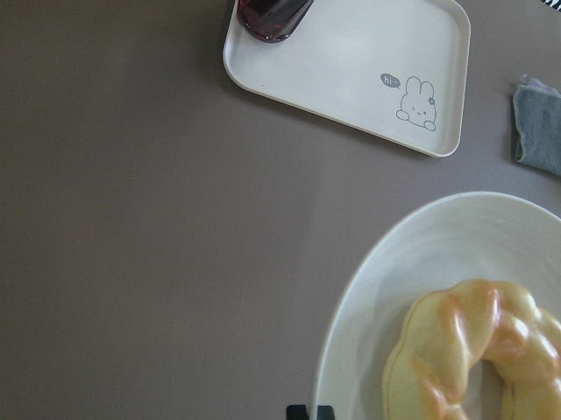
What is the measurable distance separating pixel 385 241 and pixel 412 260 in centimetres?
2.2

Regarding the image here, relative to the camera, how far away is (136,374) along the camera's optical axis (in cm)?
35.4

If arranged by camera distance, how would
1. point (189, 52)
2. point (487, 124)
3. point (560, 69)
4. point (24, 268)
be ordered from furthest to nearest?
point (560, 69) → point (487, 124) → point (189, 52) → point (24, 268)

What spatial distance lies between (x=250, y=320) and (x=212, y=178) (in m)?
0.144

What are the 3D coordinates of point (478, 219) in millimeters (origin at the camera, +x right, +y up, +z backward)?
(98, -3, -203)

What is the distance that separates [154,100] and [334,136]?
0.194 metres

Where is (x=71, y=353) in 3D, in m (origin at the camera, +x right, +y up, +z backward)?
(-0.174, -0.117, -0.339)

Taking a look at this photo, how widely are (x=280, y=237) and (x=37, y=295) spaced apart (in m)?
0.222

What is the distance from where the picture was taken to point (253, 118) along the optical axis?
1.397ft

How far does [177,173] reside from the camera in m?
0.390

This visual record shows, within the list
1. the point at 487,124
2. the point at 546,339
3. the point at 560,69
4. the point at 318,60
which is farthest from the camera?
the point at 560,69

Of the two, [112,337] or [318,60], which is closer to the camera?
[112,337]

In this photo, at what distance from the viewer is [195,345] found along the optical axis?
375mm

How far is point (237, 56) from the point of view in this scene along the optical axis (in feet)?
1.399

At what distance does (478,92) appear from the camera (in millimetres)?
546

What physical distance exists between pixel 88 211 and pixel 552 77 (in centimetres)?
65.7

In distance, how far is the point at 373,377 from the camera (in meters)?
0.180

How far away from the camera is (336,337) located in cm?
17.5

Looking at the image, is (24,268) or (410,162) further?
(410,162)

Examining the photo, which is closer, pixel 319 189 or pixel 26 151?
pixel 26 151

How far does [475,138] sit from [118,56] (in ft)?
1.434

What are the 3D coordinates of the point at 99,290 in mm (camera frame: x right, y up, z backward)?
(-157, -67, -353)

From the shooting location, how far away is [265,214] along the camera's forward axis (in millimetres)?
416
